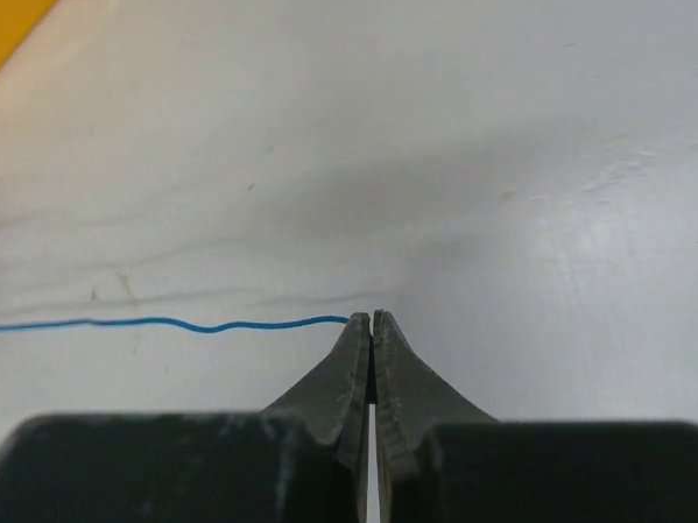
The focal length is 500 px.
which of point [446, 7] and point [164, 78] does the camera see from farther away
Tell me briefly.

point [164, 78]

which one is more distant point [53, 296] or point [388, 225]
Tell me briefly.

Point [53, 296] lies farther out.

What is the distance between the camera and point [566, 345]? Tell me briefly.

It's about 17.8 centimeters away.

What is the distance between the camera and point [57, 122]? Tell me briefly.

It's about 22.4 centimeters away.

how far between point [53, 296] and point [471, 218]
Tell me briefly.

Around 18.5 centimeters, point to point.

